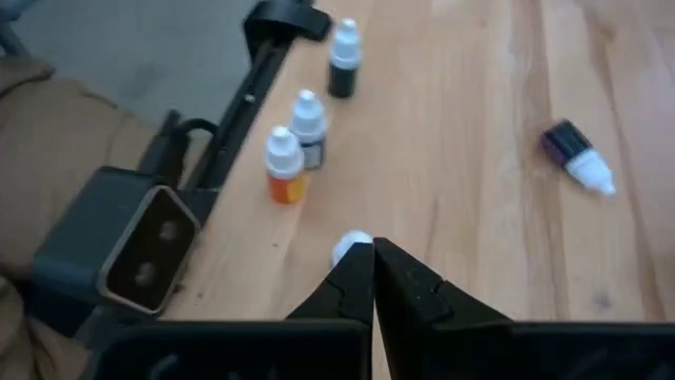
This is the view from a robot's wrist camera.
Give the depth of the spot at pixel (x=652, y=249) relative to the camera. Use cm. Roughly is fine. Roughly 18 centimetres
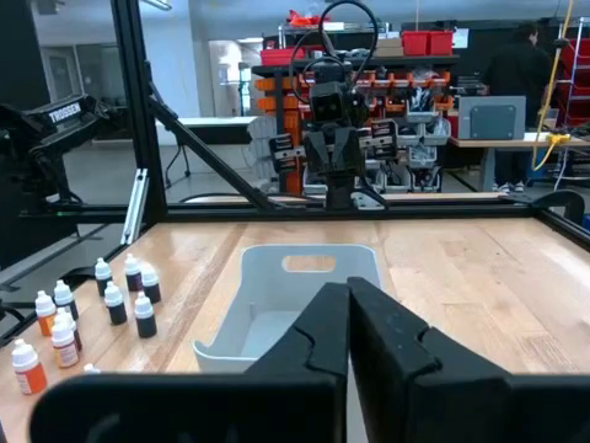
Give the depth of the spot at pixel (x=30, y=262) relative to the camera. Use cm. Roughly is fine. Roughly 242 centimetres
